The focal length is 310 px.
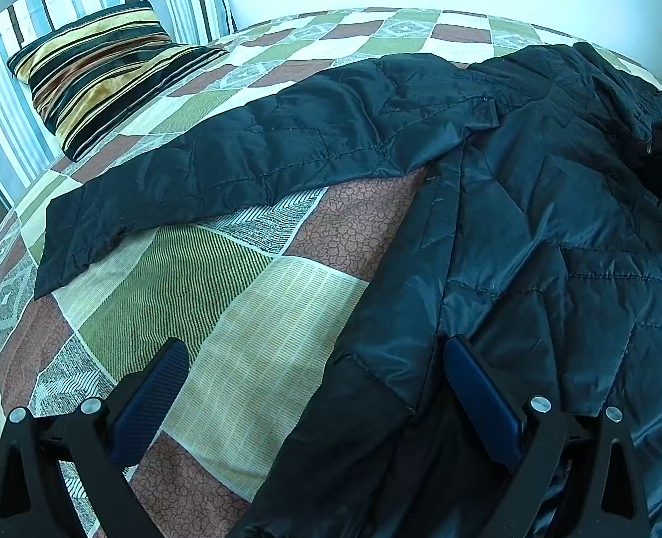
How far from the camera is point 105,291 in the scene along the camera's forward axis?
159 mm

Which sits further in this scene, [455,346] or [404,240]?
[404,240]

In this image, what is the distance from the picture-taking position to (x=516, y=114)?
0.519 ft

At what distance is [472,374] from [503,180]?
100mm

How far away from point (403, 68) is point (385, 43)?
213mm

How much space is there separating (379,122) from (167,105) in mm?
365

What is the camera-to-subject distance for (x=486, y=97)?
0.540 ft

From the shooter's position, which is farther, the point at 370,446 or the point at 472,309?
the point at 472,309

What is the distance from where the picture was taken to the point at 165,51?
0.47 metres

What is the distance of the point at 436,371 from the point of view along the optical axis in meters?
0.10

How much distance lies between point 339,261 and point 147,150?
27.8 cm

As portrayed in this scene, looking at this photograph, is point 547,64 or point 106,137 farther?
point 106,137

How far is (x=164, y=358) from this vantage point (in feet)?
0.30

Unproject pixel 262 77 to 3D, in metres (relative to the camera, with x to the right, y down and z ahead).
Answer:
(-0.089, -0.252, 0.340)

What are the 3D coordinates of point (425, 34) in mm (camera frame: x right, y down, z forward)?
(153, -363, 358)

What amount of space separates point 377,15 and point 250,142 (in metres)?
0.54

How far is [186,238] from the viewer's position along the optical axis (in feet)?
0.57

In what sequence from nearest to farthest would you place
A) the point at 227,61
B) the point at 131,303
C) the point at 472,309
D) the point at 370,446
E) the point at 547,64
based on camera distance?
the point at 370,446
the point at 472,309
the point at 131,303
the point at 547,64
the point at 227,61

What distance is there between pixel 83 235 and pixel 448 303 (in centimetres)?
24.9

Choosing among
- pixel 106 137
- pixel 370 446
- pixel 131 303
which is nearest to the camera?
pixel 370 446

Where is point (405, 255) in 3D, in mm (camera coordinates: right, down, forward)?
(28, -5, 115)

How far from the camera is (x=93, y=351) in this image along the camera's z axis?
0.13 m

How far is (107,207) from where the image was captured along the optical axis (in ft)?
0.62
